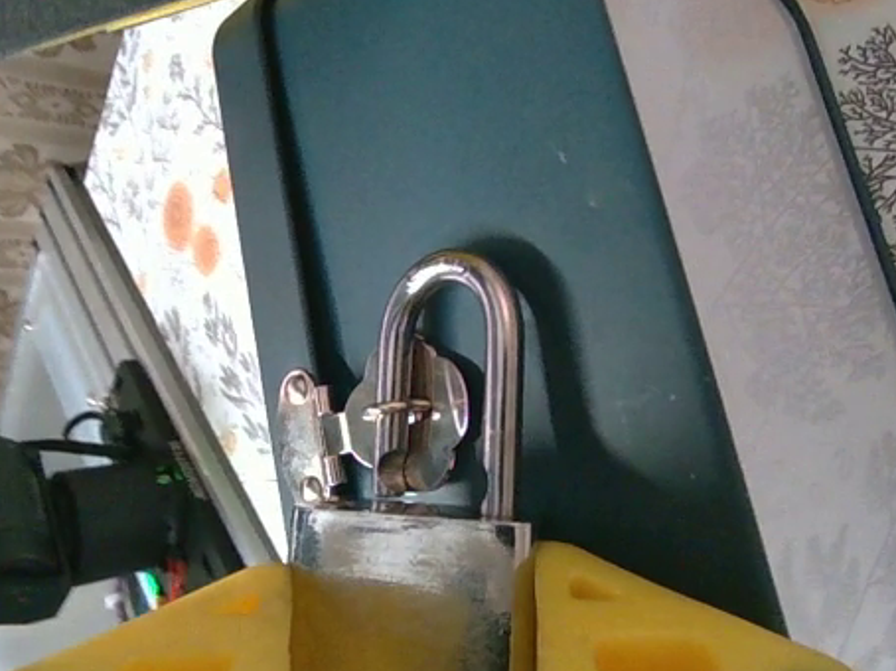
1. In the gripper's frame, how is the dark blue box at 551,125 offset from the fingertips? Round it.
0.02 m right, 0.05 m up, 0.03 m forward
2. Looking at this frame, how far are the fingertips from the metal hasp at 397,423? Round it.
0.02 m
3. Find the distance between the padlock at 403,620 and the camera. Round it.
0.08 m
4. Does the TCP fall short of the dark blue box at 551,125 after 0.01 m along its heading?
Yes
